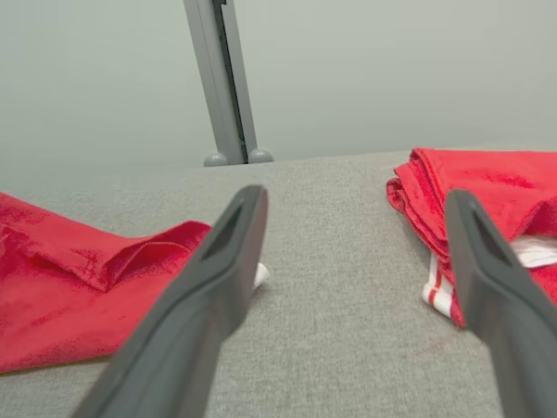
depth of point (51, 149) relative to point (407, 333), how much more 54.9 cm.
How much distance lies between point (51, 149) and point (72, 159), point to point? 3.4 cm.
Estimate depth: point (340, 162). 43.6 cm.
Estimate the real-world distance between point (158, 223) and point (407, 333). 21.0 cm.
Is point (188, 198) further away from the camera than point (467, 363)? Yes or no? Yes.
